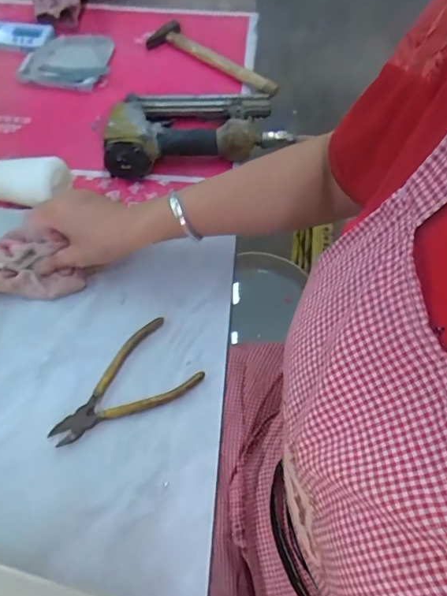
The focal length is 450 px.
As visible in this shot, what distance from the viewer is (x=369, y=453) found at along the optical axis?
0.737 ft

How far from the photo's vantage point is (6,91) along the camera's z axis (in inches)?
27.51

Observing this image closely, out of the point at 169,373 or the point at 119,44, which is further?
the point at 119,44

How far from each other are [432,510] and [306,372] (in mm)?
102

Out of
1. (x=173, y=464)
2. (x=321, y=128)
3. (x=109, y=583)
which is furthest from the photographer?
(x=321, y=128)

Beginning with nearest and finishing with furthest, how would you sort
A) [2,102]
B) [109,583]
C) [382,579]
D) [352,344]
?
[382,579]
[352,344]
[109,583]
[2,102]

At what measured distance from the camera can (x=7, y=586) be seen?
32.9 centimetres

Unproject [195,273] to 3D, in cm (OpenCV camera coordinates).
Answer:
(-3.3, -2.9, 53.4)

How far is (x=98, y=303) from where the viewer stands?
50.4 centimetres

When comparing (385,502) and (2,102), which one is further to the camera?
(2,102)

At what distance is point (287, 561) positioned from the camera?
400 millimetres

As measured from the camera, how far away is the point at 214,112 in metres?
0.650

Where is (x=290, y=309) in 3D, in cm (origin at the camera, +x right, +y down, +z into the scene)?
(13.8, 2.3, 93.8)

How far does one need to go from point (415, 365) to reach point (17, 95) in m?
0.727

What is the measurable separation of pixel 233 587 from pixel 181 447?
205 mm

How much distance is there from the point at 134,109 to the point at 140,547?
527mm

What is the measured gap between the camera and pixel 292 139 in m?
0.613

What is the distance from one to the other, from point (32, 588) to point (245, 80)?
702 millimetres

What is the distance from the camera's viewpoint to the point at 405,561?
7.72 inches

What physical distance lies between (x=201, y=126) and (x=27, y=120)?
0.278 metres

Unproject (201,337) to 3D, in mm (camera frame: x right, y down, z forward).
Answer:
(-24, 43, 493)

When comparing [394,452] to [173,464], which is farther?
[173,464]

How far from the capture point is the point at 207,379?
471mm
